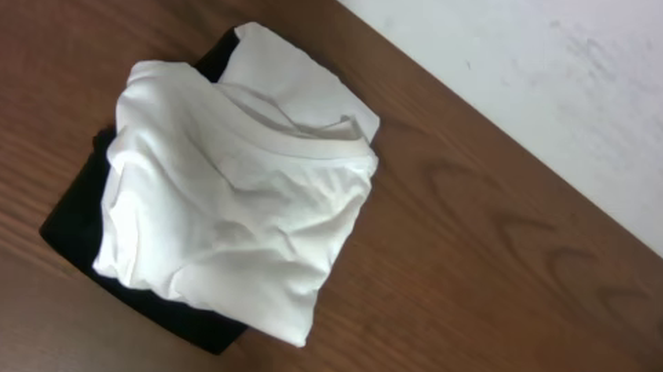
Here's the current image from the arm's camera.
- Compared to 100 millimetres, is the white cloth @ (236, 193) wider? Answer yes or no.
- Yes.
